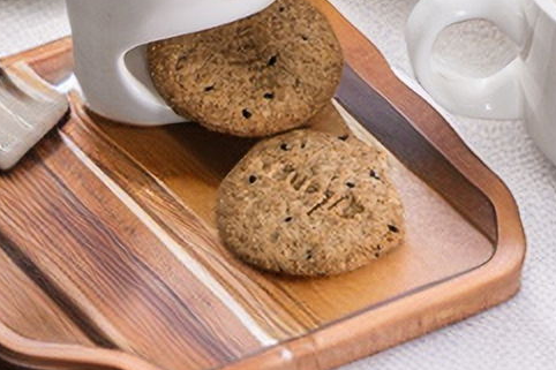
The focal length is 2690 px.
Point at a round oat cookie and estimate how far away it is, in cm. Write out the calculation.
Position in the image: (250, 69)
Opposite edges: (157, 87), (343, 55)
Size in the image = √((343 - 157)² + (87 - 55)²) = 189 px
Actual size ≈ 6.3 cm
Depth = focal length × actual size / size in the image = 2690 × 6.3 / 189 = 89.7 cm
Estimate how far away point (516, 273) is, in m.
0.858
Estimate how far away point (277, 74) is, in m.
0.898
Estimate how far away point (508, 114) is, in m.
0.902
